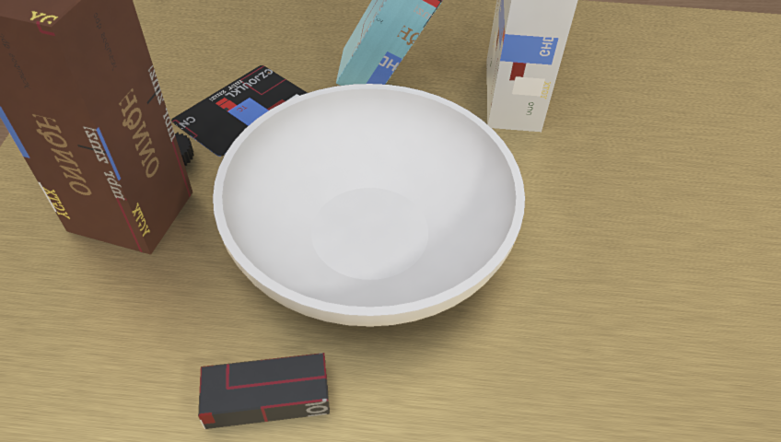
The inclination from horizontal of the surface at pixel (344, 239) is 0°.
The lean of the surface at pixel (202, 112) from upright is 90°.
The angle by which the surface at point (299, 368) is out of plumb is 90°.
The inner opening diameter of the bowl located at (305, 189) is 16.1 cm.
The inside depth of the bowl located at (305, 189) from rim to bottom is 4.3 cm.
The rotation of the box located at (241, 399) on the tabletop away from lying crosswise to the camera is 8°.
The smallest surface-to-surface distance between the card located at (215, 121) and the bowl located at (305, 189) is 4.7 cm.
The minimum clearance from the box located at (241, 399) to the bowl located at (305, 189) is 1.6 cm.
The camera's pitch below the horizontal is 51°.
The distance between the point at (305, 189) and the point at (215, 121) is 9.9 cm.
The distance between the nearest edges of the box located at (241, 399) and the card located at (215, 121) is 16.3 cm.
